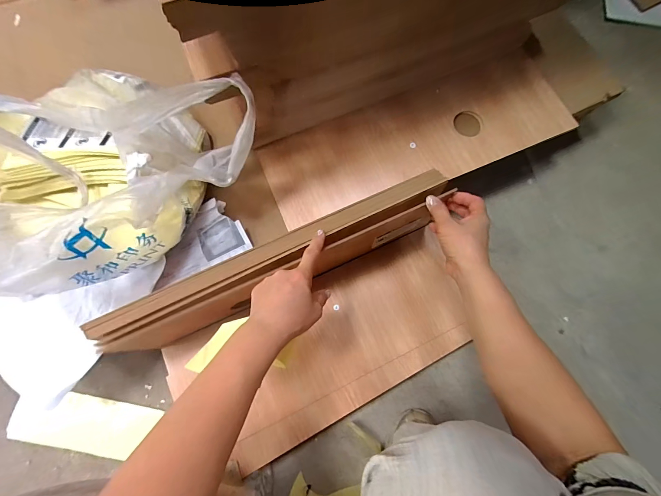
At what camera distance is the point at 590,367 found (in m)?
0.55

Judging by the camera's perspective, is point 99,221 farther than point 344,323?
No

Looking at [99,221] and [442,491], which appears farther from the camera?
[99,221]

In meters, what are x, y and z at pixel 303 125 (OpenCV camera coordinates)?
(-0.047, -0.210, 0.524)

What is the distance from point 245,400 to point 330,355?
271 mm

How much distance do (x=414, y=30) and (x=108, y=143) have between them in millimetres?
485

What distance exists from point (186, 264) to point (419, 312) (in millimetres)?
402

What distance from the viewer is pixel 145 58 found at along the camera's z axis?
2.274 feet

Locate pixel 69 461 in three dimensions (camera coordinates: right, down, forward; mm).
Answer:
(-462, 378, 539)

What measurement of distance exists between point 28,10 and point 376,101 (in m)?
0.72

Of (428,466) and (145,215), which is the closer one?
(428,466)

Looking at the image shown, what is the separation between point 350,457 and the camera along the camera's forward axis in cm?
52.9

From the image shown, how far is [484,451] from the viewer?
211 millimetres

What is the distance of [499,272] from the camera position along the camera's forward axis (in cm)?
62.6

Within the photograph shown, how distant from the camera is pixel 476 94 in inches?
21.86

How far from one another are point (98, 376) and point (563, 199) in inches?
38.33

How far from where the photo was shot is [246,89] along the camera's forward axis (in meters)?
0.36

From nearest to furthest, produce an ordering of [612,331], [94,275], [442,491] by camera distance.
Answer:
[442,491] < [94,275] < [612,331]

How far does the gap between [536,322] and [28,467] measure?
3.136ft

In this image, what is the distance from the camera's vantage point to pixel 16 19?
60.5cm

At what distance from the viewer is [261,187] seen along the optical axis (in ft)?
1.69

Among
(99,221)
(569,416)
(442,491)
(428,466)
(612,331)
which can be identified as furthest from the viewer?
(612,331)

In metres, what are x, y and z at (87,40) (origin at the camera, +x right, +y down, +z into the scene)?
(-0.496, -0.424, 0.621)
